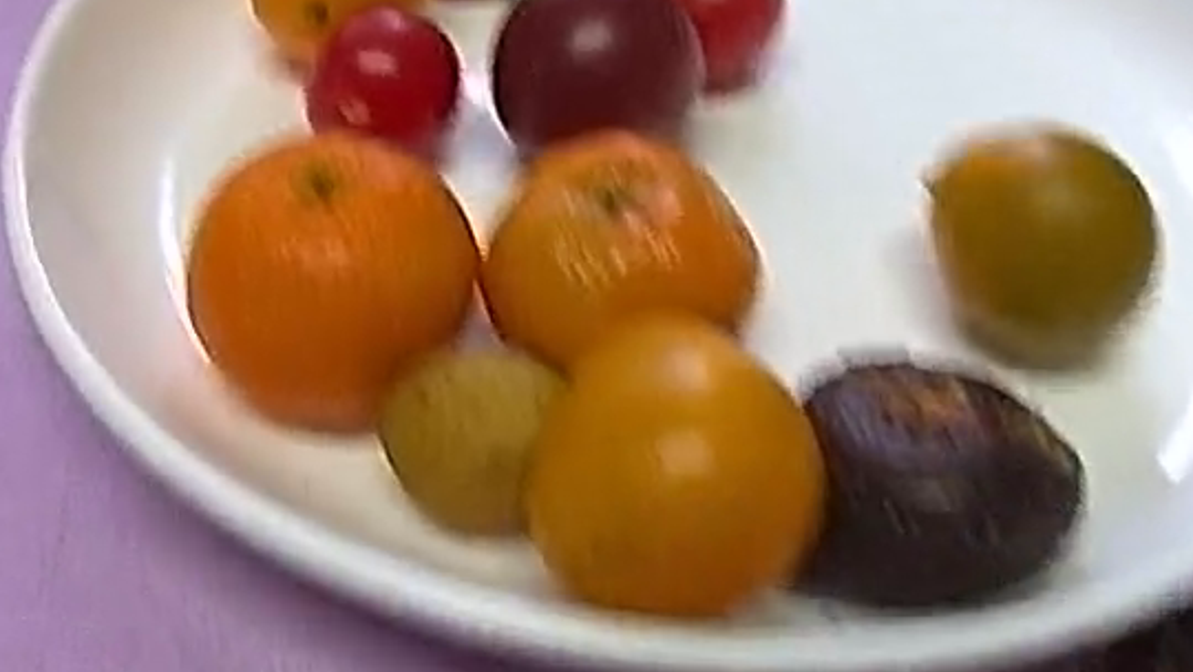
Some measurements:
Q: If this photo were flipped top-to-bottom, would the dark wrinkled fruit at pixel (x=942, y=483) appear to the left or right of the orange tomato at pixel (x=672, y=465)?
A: Right
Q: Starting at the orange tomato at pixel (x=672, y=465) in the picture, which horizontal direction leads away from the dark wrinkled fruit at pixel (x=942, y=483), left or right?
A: Left
